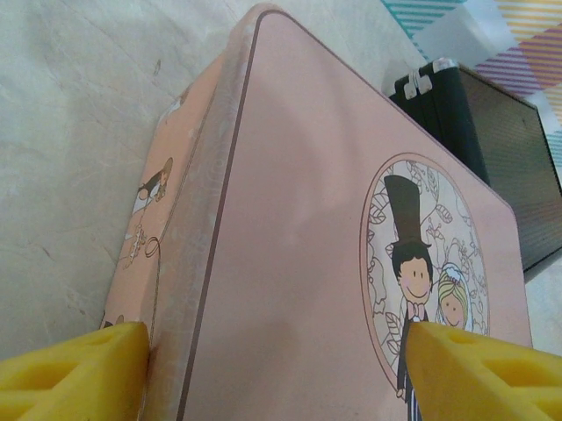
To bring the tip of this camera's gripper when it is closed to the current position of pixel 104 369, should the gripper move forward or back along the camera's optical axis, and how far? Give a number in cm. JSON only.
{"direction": "back", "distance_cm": 2.4}

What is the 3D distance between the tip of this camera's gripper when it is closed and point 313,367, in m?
0.017

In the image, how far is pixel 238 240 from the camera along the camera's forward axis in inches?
3.66

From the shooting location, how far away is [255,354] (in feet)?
0.292

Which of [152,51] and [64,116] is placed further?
[152,51]

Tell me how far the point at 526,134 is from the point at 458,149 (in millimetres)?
195

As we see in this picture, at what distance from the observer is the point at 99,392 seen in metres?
0.067

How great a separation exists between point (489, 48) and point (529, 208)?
20.9 cm

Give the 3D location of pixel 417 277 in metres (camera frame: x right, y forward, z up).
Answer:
(0.060, 0.144, -0.028)

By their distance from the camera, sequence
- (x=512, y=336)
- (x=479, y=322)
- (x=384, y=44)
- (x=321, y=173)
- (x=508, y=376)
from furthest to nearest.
(x=384, y=44), (x=512, y=336), (x=479, y=322), (x=321, y=173), (x=508, y=376)

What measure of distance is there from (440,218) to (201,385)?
0.137 meters

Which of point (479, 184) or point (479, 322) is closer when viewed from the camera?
point (479, 322)

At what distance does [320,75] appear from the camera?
0.130 meters

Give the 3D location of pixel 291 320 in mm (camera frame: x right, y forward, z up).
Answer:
(4, 99, -31)

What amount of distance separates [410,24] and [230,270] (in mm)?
440

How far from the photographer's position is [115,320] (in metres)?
0.124

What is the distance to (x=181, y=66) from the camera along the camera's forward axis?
0.192 m

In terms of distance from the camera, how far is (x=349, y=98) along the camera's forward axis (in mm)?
139

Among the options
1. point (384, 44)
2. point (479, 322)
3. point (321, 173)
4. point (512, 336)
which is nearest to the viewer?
point (321, 173)

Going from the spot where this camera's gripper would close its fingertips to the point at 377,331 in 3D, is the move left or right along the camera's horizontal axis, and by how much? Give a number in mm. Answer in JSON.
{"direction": "right", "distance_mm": 35}

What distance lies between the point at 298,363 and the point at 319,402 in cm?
1.4

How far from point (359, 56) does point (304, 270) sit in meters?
0.277

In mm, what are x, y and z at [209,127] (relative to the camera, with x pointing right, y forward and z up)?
(-20, 106, 26)

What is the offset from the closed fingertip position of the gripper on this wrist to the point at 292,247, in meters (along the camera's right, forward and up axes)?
(0.004, 0.012, 0.024)

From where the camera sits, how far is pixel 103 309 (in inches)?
5.71

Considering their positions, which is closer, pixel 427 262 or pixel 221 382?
pixel 221 382

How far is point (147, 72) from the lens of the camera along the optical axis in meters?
0.178
